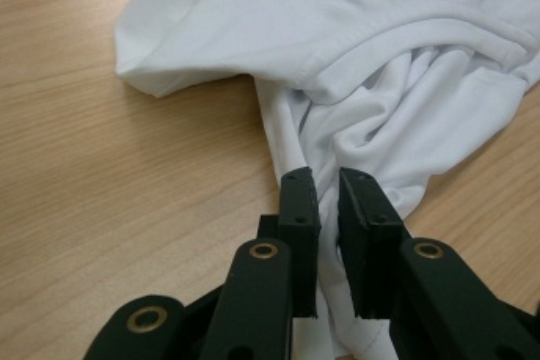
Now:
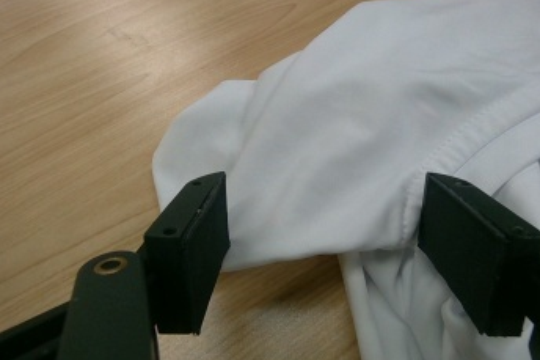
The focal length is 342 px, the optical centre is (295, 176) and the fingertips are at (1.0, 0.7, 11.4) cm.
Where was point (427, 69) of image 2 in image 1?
out of view
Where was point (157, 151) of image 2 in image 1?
[119, 21]
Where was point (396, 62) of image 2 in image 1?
out of view
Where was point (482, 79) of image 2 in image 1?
out of view
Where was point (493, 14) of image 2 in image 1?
out of view
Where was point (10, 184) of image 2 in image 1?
out of view
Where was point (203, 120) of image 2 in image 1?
out of view
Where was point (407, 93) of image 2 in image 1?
out of view
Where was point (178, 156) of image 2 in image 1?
[137, 23]
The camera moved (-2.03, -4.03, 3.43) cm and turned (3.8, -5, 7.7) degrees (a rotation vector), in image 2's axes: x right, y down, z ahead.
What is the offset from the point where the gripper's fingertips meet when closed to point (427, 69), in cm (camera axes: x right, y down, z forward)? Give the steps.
Match in image 1: out of view, so can't triangulate
Depth by eye ≈ 10.8 cm
Right of the camera = (x − centre x) × depth ÷ focal length = (427 − 295) × 10.8 ÷ 342 = 4.2 cm
Down from the camera = (y − centre y) × depth ÷ focal length = (69 − 176) × 10.8 ÷ 342 = -3.4 cm
Offset = (right, down, depth) − fingertips = (4.2, -3.4, 10.8) − (1.0, 0.7, 11.4) = (3.2, -4.1, -0.6) cm
Between the fingers? no
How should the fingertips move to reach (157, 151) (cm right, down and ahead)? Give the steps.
Match in image 1: (119, 21)
Lens distortion: small
Corrected for the turn = (119, 21) rotated by (-3.8, 5, -7.7) degrees = (143, 74)
Shift in y = 74 − 151 = -77 px
Pixels from centre = 74 − 176 = -102 px
Depth = (focal length × move down − pixels from centre × move ahead) ÷ shift = (342 × (-4.03) − (-102) × 3.43) ÷ (-77) = (-1378.26 − (-349.86)) ÷ (-77) = -1028.4 ÷ (-77) = 13.4 cm
Right of the camera = (x − centre x) × depth ÷ focal length = (157 − 295) × 13.4 ÷ 342 = -5.4 cm
Down from the camera = (y − centre y) × depth ÷ focal length = (151 − 176) × 13.4 ÷ 342 = -1.0 cm
Offset = (right, down, depth) − fingertips = (-5.4, -1.0, 13.4) − (1.0, 0.7, 11.4) = (-6.4, -1.7, 2.0) cm
Between the fingers? no
